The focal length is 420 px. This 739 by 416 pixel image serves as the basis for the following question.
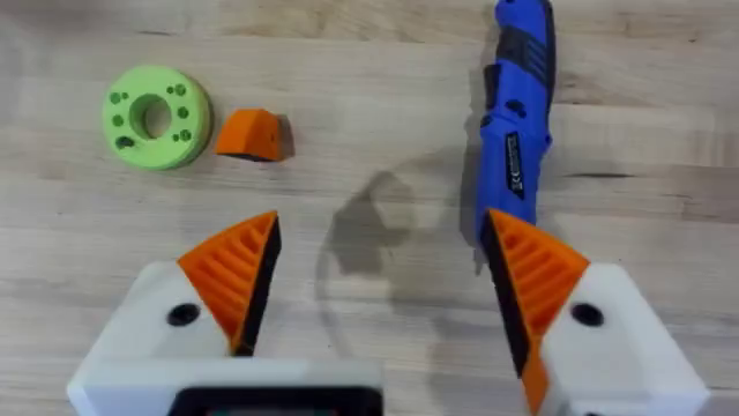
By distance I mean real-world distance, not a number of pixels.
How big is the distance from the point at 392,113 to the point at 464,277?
155 mm

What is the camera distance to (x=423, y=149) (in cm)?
36.5

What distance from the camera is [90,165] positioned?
15.10 inches

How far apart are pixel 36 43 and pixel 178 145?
17.4cm

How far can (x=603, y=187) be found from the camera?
0.357 m

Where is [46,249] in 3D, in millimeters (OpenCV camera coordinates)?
(-302, 44, 388)

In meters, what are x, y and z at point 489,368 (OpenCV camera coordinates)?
(0.099, 0.145, 0.367)

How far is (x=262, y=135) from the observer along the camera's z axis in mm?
321

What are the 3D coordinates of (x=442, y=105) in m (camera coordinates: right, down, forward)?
(0.059, -0.083, 0.363)

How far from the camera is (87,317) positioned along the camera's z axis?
38.8 cm

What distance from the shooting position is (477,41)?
1.180 ft

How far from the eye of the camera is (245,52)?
372 mm

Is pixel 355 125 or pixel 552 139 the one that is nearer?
pixel 552 139

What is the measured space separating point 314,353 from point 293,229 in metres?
0.112

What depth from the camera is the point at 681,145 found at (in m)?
0.352

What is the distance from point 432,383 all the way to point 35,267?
0.378 m

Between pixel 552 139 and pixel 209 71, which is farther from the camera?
pixel 209 71

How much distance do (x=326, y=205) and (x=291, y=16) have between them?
0.167 meters

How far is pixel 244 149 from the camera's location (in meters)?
0.286

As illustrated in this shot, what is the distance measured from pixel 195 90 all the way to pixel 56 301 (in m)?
0.237
